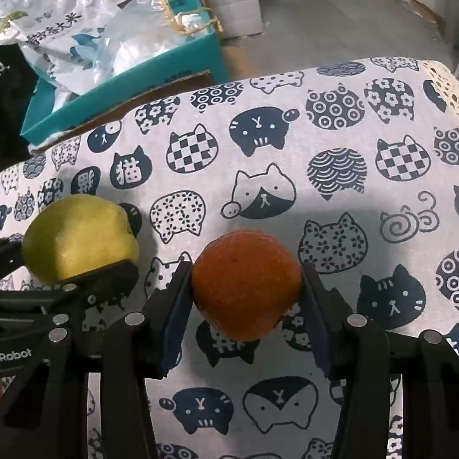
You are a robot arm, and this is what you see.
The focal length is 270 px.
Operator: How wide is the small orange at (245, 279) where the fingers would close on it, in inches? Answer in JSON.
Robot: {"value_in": 1.6}
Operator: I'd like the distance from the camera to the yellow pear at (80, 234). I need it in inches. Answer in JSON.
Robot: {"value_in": 5.0}
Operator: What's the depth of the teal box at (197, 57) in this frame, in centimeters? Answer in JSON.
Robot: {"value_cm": 32.1}
